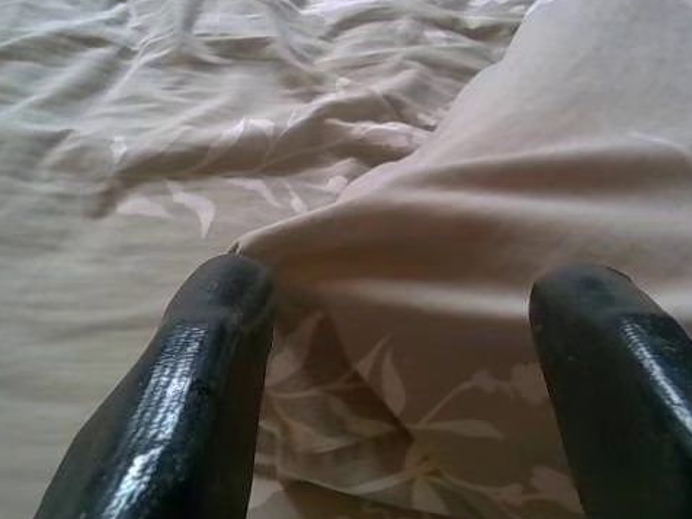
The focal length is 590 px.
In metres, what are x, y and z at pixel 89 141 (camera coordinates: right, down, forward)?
(-0.163, -0.075, 0.371)

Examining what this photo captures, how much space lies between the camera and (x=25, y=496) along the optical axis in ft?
0.828

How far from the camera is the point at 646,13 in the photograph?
0.320 metres

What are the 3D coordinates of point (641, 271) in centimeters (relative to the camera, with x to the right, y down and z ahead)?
(10.4, 0.4, 20.3)

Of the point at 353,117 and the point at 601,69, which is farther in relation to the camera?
the point at 353,117

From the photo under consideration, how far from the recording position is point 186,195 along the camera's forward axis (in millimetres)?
353

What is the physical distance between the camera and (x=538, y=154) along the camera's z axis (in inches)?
8.97

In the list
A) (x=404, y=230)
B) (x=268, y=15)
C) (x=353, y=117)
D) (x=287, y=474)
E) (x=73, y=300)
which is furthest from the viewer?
(x=268, y=15)

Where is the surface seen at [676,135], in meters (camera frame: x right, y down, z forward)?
(0.143, -0.054, 0.248)

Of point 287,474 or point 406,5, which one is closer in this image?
point 287,474

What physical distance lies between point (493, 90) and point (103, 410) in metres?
0.267

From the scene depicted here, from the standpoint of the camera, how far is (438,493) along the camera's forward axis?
241 mm

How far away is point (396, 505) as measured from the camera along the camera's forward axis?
256 mm

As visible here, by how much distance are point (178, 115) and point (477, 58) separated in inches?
9.16

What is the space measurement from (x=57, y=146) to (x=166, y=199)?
84 millimetres

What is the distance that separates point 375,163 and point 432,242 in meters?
0.179

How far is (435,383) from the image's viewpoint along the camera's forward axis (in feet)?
0.729

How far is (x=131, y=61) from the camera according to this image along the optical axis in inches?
16.55

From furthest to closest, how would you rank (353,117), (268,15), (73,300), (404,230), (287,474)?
(268,15), (353,117), (73,300), (287,474), (404,230)

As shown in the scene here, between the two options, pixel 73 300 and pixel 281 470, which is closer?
pixel 281 470

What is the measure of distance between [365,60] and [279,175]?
0.134m

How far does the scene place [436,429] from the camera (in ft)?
0.761
